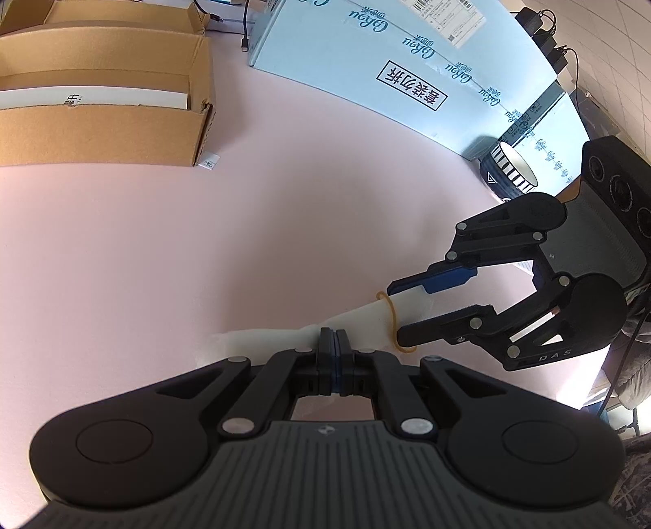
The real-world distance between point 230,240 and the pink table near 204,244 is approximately 1.8 cm.
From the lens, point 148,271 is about 13.9 cm away.
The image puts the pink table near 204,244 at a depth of 16.5 cm.
